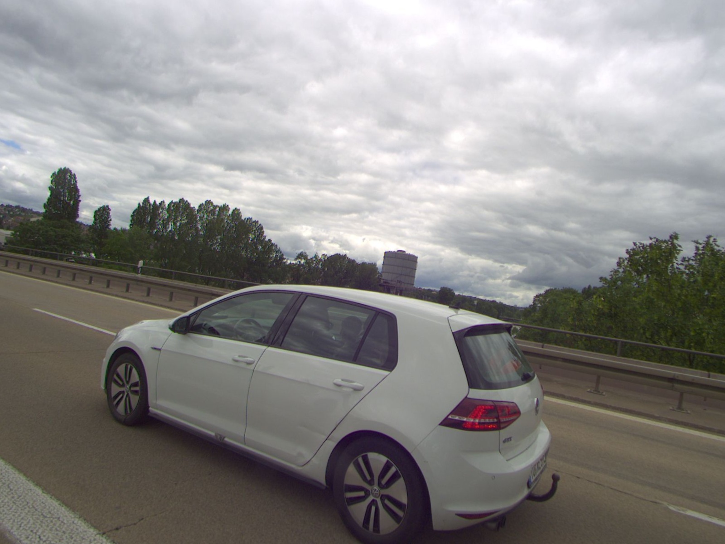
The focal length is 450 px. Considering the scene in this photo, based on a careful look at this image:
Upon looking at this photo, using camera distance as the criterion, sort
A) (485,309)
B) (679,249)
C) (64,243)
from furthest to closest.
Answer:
(64,243)
(679,249)
(485,309)

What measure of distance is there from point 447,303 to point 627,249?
388 inches

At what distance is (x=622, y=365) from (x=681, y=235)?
4319mm

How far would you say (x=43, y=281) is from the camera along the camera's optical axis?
18733mm

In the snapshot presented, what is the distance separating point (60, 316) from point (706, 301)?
45.9 ft

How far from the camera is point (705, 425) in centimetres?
669

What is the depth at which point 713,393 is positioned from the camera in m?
7.08

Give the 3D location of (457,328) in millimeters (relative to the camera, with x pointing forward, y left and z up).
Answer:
(2649, -576, -330)

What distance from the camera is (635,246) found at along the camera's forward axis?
11149 mm

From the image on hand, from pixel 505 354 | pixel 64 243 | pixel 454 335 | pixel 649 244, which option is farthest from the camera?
pixel 64 243

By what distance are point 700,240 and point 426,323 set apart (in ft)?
37.0

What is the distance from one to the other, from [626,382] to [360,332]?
816 centimetres

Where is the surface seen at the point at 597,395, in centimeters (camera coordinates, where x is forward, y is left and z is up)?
(805, -435, -220)

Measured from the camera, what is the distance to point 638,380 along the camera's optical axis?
25.2ft

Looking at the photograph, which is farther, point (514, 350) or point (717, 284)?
point (717, 284)

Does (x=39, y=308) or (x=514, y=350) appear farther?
(x=39, y=308)

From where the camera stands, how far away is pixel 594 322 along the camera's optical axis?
10615mm

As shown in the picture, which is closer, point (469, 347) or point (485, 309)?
point (469, 347)

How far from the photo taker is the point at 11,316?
9.00 metres

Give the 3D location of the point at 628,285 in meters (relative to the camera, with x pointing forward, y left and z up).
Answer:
(15.83, -9.66, -0.47)

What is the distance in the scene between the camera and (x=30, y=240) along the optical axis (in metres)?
74.6

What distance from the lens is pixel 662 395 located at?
28.0 feet

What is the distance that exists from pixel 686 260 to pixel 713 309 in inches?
64.1
